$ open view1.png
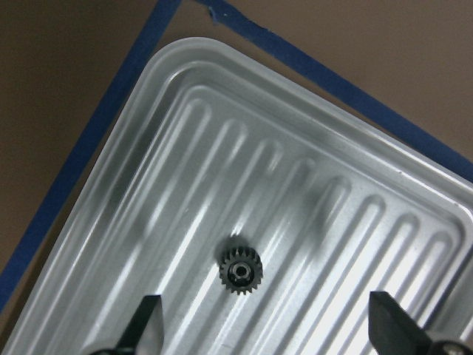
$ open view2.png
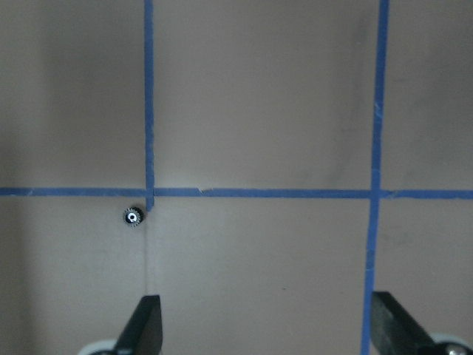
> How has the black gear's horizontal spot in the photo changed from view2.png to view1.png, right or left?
right
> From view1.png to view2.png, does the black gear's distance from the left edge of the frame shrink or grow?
shrink
